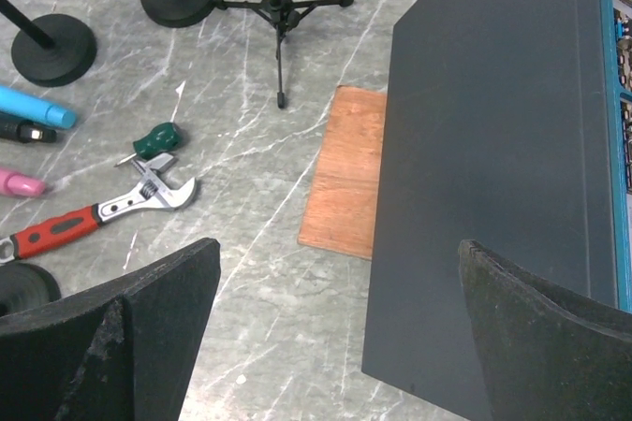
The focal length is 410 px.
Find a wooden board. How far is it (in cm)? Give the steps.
Pixel: (337, 226)
Opposite edges: (334, 249), (369, 90)
Span in pixels = √((369 - 334)² + (249 - 90)²) = 163 px
True span ≈ 21.7 cm
Distance = focal length · true span / span in pixels = 410 · 21.7 / 163 = 54.6 cm
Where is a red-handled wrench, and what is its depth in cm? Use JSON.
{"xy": [70, 226], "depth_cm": 49.1}
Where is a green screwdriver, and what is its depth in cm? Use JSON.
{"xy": [161, 140], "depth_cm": 51.0}
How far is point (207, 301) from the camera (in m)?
0.138
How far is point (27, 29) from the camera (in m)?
0.516
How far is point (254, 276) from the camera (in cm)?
49.6
